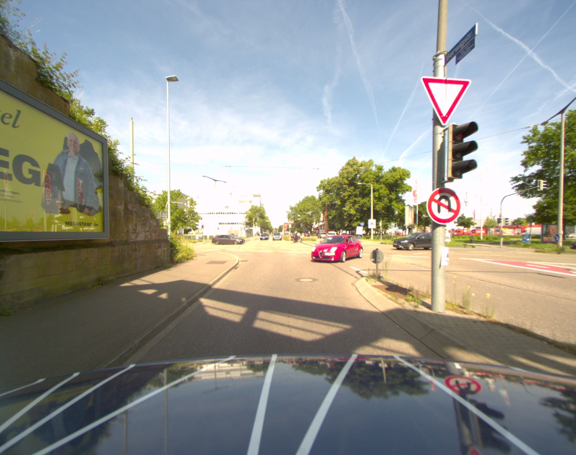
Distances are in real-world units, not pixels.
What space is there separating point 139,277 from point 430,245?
2148cm

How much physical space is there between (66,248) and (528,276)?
1496 centimetres

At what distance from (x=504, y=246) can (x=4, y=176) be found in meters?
37.3

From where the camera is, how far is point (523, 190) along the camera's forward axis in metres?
23.1

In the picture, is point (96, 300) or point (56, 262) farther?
point (96, 300)

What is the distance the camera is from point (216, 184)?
121ft

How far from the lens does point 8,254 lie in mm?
4195

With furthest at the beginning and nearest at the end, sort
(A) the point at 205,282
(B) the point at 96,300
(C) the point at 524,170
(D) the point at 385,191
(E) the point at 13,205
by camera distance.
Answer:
(D) the point at 385,191
(C) the point at 524,170
(A) the point at 205,282
(B) the point at 96,300
(E) the point at 13,205

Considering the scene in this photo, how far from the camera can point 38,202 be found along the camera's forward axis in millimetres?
4535

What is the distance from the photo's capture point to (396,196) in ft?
197

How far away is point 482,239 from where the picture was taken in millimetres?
39138

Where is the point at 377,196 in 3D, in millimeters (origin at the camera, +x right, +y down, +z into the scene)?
(22458, -7633, 61823)

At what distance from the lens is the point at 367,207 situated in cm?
6222

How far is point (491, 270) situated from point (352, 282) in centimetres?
689

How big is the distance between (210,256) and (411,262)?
12695 millimetres

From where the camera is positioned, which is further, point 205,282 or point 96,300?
point 205,282

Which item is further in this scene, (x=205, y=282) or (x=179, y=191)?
(x=179, y=191)

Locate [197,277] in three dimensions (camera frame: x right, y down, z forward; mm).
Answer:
(-3368, 1850, 8486)

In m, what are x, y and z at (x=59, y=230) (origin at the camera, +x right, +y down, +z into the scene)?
(-5.08, 0.07, 4.98)

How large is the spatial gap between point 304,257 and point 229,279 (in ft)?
25.5

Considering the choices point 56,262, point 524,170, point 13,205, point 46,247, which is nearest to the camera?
point 13,205

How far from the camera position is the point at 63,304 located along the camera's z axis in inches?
198

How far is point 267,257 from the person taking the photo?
53.0ft
